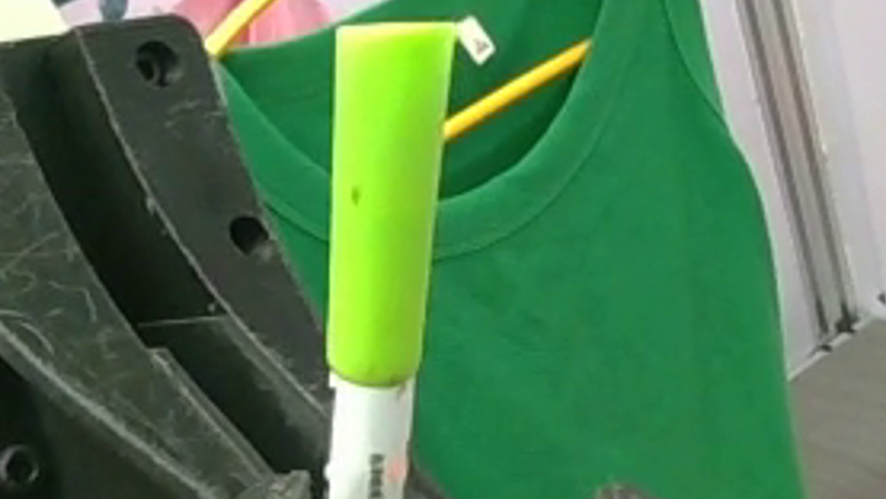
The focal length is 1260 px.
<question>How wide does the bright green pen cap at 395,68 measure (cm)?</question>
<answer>1.0 centimetres</answer>
